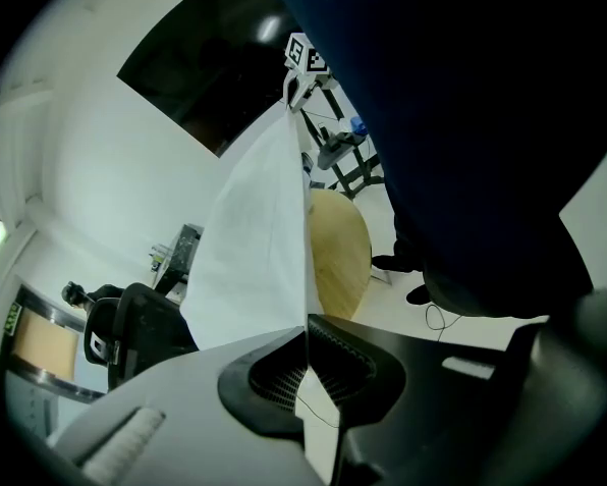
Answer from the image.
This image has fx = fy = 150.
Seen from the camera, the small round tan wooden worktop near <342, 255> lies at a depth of 311 mm.
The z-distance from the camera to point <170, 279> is 1052 mm.
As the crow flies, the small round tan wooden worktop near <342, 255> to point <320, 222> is 91 mm.
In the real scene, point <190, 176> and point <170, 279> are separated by 871 mm, point to point.
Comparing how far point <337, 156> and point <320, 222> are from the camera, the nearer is point <320, 222>.
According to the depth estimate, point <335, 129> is 1039 mm from the camera.
